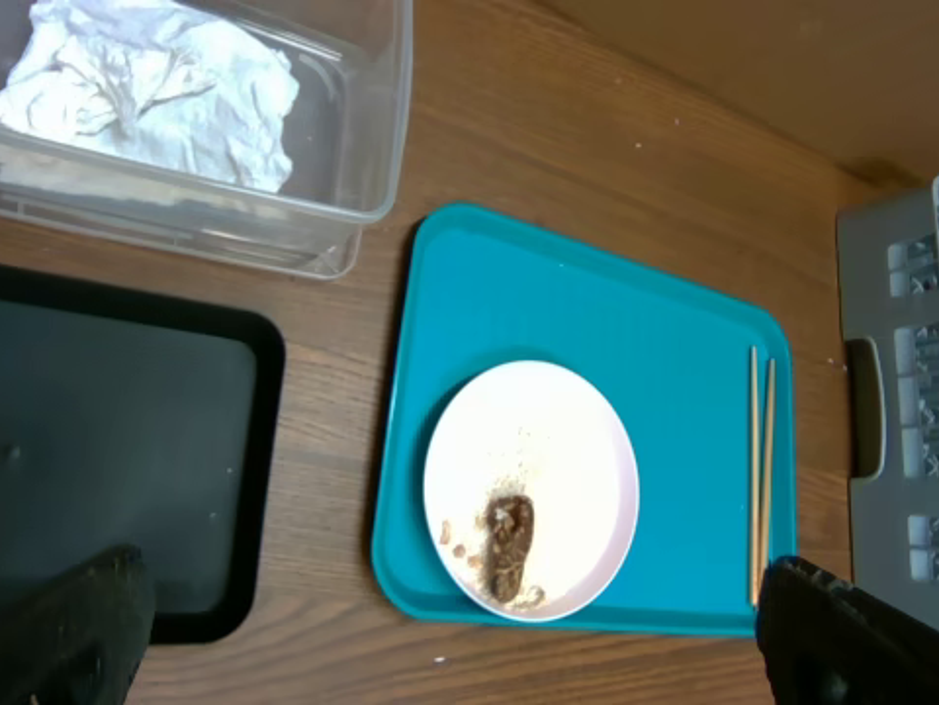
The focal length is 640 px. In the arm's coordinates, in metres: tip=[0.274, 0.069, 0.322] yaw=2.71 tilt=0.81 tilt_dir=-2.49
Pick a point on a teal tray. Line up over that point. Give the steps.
Teal tray: at (519, 294)
Going straight down, the gripper lands at: (211, 520)
Error right in the picture ~ 0.216 m
Error up in the picture ~ 0.177 m
Picture right, in the arm's axes = (cos(yaw), sin(yaw)) = (cos(2.71), sin(2.71)) = (-0.908, 0.418)
Picture up, in the arm's axes = (-sin(yaw), cos(yaw)) = (-0.418, -0.908)
Move = error right * picture right + error up * picture up = 0.216 * (-0.908, 0.418) + 0.177 * (-0.418, -0.908) = (-0.270, -0.070) m
Target = tip + move = (0.274, 0.069) + (-0.270, -0.070) = (0.004, -0.001) m
Length of the move = sqrt((-0.270)**2 + (-0.070)**2) = 0.279 m
Lined up before the move (within 0.02 m)? 0.279 >= 0.02, so no
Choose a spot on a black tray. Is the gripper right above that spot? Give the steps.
Black tray: at (53, 404)
Going straight down, the gripper lands at: (211, 520)
Error right in the picture ~ -0.091 m
Error up in the picture ~ 0.063 m
Picture right, in the arm's axes = (cos(yaw), sin(yaw)) = (cos(2.71), sin(2.71)) = (-0.908, 0.418)
Picture up, in the arm's axes = (-sin(yaw), cos(yaw)) = (-0.418, -0.908)
Move = error right * picture right + error up * picture up = -0.091 * (-0.908, 0.418) + 0.063 * (-0.418, -0.908) = (0.056, -0.095) m
Target = tip + move = (0.274, 0.069) + (0.056, -0.095) = (0.330, -0.026) m
Length of the move = sqrt(0.056**2 + (-0.095)**2) = 0.110 m
Lined up (within 0.02 m)? 0.110 >= 0.02, so no
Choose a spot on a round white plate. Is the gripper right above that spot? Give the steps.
Round white plate: at (527, 429)
Going straight down, the gripper lands at: (211, 520)
Error right in the picture ~ 0.217 m
Error up in the picture ~ 0.068 m
Picture right, in the arm's axes = (cos(yaw), sin(yaw)) = (cos(2.71), sin(2.71)) = (-0.908, 0.418)
Picture up, in the arm's axes = (-sin(yaw), cos(yaw)) = (-0.418, -0.908)
Move = error right * picture right + error up * picture up = 0.217 * (-0.908, 0.418) + 0.068 * (-0.418, -0.908) = (-0.225, 0.029) m
Target = tip + move = (0.274, 0.069) + (-0.225, 0.029) = (0.049, 0.098) m
Length of the move = sqrt((-0.225)**2 + 0.029**2) = 0.227 m
Lined up (within 0.02 m)? 0.227 >= 0.02, so no
